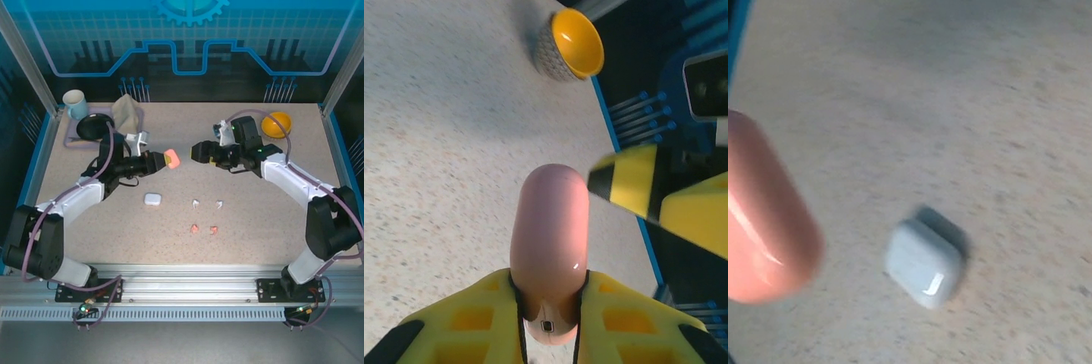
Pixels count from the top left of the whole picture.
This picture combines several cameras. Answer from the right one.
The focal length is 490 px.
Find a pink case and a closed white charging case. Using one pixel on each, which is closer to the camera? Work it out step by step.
Pink case: at (739, 202), depth ~ 13.3 cm
Closed white charging case: at (925, 258), depth ~ 30.8 cm
Comparison: 13.3 < 30.8
Closer to the camera: pink case
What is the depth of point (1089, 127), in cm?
26.3
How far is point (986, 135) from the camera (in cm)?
31.4
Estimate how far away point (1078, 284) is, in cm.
25.5
